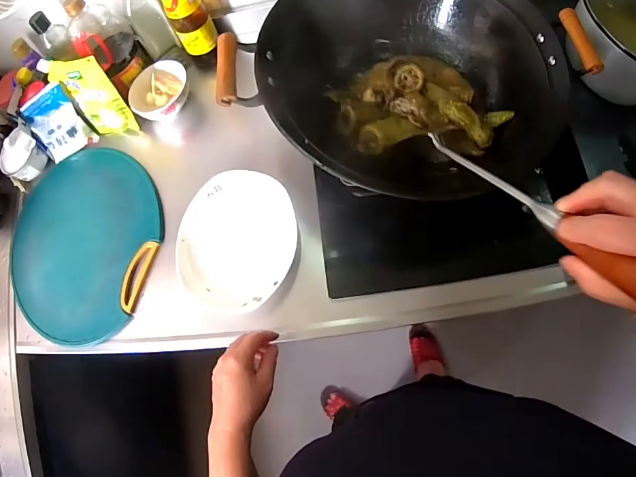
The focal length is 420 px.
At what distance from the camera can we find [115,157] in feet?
2.33

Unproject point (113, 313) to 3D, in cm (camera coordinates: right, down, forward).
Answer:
(-33.6, 12.3, 62.1)

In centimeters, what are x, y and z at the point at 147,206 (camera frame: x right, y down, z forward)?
(-28.5, -5.3, 65.7)

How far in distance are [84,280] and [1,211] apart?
1.088 feet

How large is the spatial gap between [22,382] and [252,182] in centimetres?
60.0

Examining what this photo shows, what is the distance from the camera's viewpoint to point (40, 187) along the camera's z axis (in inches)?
27.76

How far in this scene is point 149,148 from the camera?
0.71m

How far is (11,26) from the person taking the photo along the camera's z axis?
1.814 ft

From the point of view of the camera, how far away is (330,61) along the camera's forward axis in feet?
1.81

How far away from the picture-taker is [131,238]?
2.110 feet

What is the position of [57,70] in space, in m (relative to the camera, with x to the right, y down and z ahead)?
(-0.442, -0.279, 0.565)

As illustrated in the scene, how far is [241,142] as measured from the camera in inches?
27.98

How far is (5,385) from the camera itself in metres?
0.60

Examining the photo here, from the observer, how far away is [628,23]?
0.43 metres
